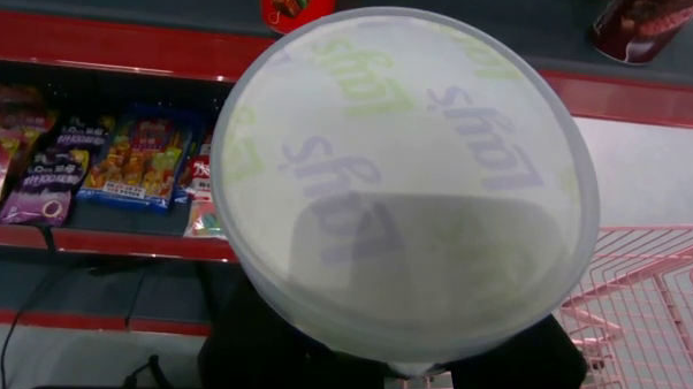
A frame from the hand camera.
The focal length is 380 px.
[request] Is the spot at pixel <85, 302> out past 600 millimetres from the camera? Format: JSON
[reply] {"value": true}
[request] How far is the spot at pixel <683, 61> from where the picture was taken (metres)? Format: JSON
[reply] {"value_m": 0.386}
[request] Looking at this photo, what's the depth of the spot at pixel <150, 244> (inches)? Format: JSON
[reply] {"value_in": 26.4}
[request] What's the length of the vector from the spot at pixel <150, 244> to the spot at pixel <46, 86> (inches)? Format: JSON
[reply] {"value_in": 16.7}
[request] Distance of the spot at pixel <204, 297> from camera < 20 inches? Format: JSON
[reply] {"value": false}
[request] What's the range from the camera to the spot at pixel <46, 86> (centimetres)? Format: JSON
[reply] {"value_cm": 76.3}
